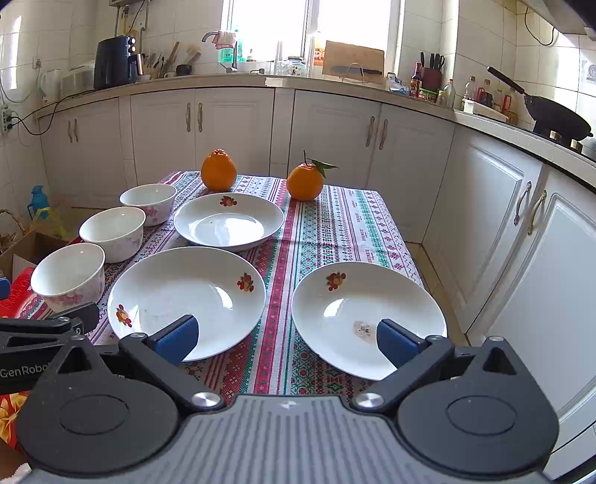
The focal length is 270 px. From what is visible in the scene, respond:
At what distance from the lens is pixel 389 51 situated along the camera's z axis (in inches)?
50.55

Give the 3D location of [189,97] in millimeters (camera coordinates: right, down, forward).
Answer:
(-460, -729, 1075)

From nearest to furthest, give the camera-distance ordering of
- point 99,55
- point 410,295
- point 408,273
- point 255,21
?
point 410,295 < point 408,273 < point 99,55 < point 255,21

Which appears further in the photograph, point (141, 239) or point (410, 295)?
point (141, 239)

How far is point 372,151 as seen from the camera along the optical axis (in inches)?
45.56

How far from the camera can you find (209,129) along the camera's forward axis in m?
1.161

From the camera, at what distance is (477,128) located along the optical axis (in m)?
0.784

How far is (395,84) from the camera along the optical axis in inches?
50.75

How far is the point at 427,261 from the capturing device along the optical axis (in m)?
1.291

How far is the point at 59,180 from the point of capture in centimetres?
134.2

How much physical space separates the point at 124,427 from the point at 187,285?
30.9 cm

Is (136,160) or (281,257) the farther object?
(136,160)

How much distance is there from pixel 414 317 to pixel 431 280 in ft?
3.464

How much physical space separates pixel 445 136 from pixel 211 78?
3.569 feet

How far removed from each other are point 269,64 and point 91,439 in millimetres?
1785

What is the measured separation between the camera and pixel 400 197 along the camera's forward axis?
126.5cm

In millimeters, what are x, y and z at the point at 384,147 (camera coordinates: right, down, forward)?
(433, -489, 1136)
